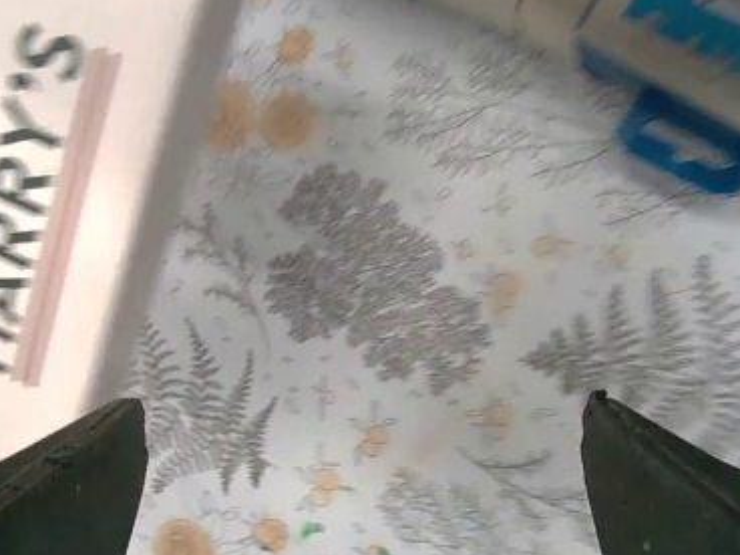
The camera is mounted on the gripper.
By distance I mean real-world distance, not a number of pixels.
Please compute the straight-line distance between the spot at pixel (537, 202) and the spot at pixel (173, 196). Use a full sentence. In the real scene, the spot at pixel (537, 202) and the spot at pixel (173, 196) are separated by 19.6 centimetres, point to point.
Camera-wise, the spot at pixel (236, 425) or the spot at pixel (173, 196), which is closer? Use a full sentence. In the depth comparison of the spot at pixel (236, 425) and the spot at pixel (173, 196), the closer one is the spot at pixel (173, 196).
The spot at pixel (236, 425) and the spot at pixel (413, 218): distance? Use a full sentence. The segment joining the spot at pixel (236, 425) and the spot at pixel (413, 218) has a length of 14.3 centimetres.
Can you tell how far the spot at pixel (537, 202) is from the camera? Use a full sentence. The camera is separated from the spot at pixel (537, 202) by 36.0 centimetres.
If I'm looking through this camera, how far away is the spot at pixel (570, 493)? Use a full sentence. From the viewpoint of this photo, the spot at pixel (570, 493) is 34.9 centimetres away.
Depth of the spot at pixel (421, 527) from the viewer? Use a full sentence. From the viewpoint of this photo, the spot at pixel (421, 527) is 37.3 centimetres away.
